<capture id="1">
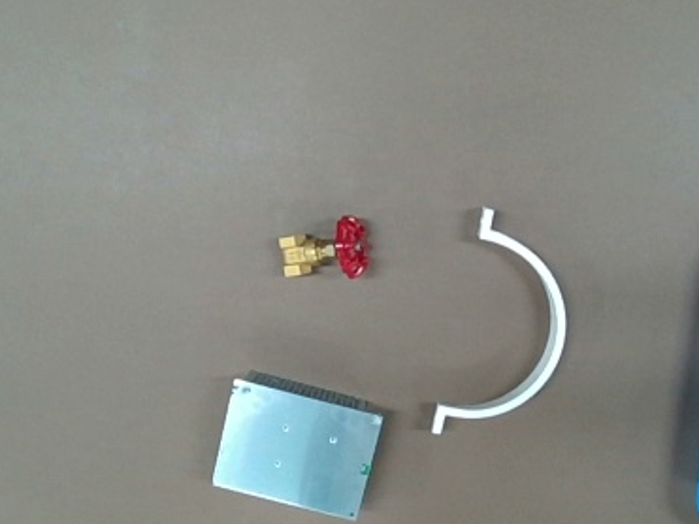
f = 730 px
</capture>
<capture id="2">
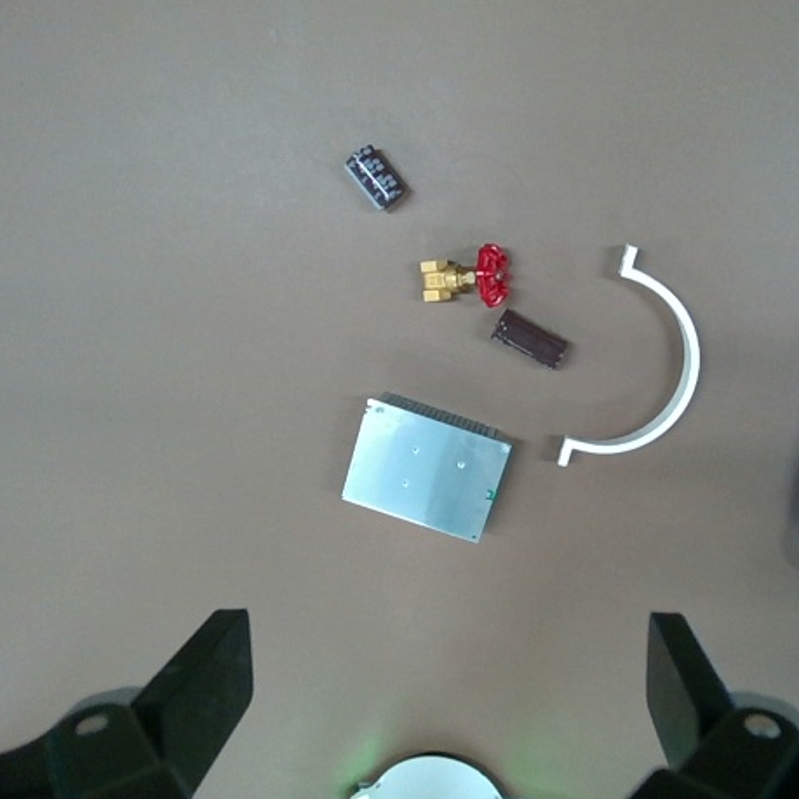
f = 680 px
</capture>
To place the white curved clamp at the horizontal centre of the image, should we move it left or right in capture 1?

Left.

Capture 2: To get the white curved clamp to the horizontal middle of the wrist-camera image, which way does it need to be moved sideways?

Left.

